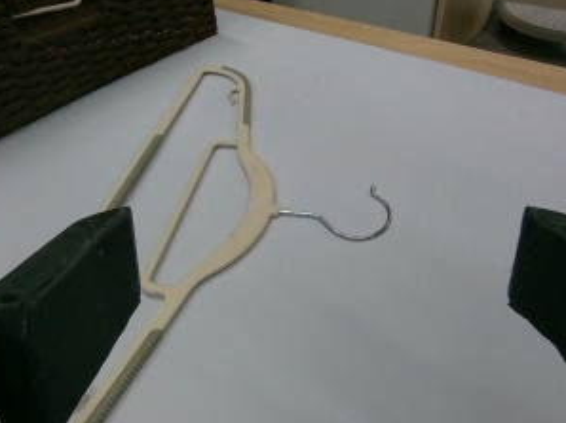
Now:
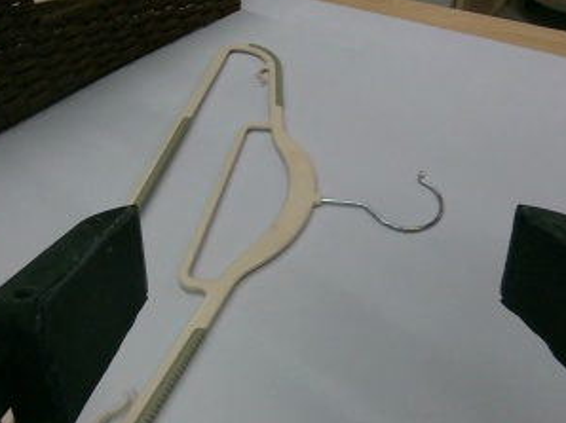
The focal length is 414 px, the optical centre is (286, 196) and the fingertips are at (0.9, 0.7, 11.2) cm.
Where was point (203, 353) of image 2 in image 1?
[160, 352]
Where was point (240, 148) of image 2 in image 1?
[206, 164]
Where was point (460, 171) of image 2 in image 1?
[410, 185]
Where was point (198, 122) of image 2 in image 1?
[169, 139]
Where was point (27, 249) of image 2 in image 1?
[0, 258]
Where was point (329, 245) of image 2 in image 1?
[283, 253]
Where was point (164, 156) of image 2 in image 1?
[134, 171]
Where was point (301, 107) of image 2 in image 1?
[266, 125]
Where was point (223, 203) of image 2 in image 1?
[187, 215]
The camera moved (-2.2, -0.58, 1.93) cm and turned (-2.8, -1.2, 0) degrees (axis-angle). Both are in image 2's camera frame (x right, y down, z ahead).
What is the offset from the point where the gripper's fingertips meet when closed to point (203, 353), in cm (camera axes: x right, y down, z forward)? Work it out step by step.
Match in image 1: (160, 352)
Lens distortion: small
With the camera's turn undone = (160, 352) rotated by (2.8, 1.2, 0) degrees = (171, 328)
Shift in x = 171 - 203 = -32 px
Pixels from centre = 171 - 286 = -115 px
Depth = (focal length * move right - pixels from centre * move ahead) / shift = (414 * (-2.2) - (-115) * 1.93) / (-32) = (-910.8 - (-221.95)) / (-32) = -688.85 / (-32) = 21.5 cm
Right of the camera = (x - centre x) * depth / focal length = (203 - 286) * 21.5 / 414 = -4.3 cm
Down from the camera = (y - centre y) * depth / focal length = (353 - 196) * 21.5 / 414 = 8.2 cm
From the fingertips = (right, down, depth) - fingertips = (-4.3, 8.2, 21.5) - (0.9, 0.7, 11.2) = (-5.2, 7.5, 10.3) cm
Would closing now pinch that exact spot? no
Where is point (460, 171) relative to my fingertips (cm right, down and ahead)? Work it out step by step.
Match in image 1: (410, 185)
Lens distortion: small
With the camera's turn undone = (410, 185) rotated by (2.8, 1.2, 0) degrees = (420, 165)
Shift in x = 420 - 460 = -40 px
Pixels from centre = 420 - 286 = 134 px
Depth = (focal length * move right - pixels from centre * move ahead) / shift = (414 * (-2.2) - 134 * 1.93) / (-40) = (-910.8 - 258.62) / (-40) = -1169.42 / (-40) = 29.2 cm
Right of the camera = (x - centre x) * depth / focal length = (460 - 286) * 29.2 / 414 = 12.3 cm
Down from the camera = (y - centre y) * depth / focal length = (171 - 196) * 29.2 / 414 = -1.8 cm
From the fingertips = (right, down, depth) - fingertips = (12.3, -1.8, 29.2) - (0.9, 0.7, 11.2) = (11.4, -2.5, 18.0) cm
Would closing now pinch that exact spot? no
